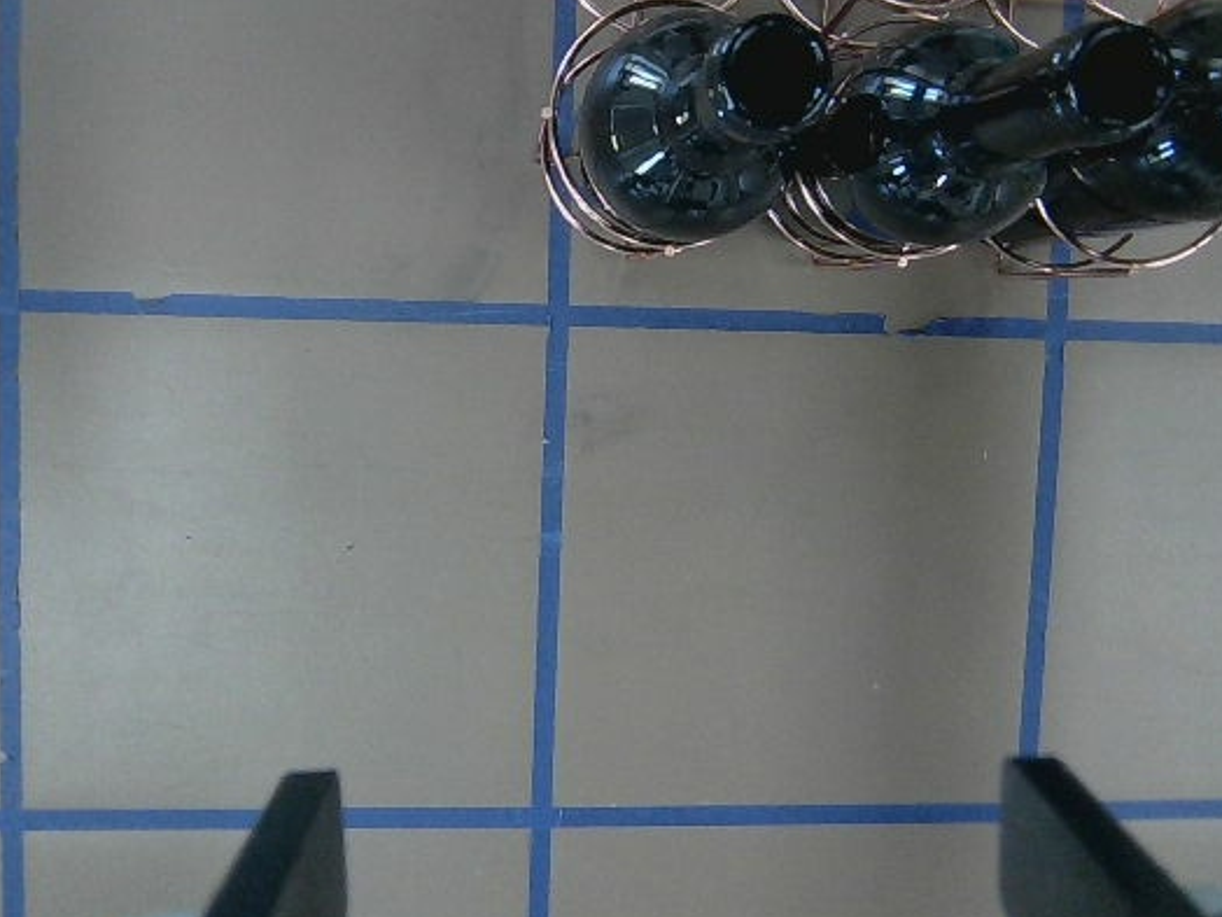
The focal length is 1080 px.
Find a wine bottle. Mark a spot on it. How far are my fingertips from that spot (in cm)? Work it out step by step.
Where the fingertips would meet: at (665, 788), depth ≈ 16.0 cm
Wine bottle: at (943, 166), depth ≈ 31.9 cm
Forward = object depth - fingertip depth = 31.9 - 16.0 = 15.9 cm
Right of the fingertips ≈ 9.3 cm
Down from the fingertips ≈ -12.4 cm
Straight-line distance = √(forward² + right² + down²) = √(15.9² + 9.3² + (-12.4)²) = 22.2 cm
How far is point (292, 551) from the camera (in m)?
0.50
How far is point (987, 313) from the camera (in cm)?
51.2
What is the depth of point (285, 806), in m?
0.13
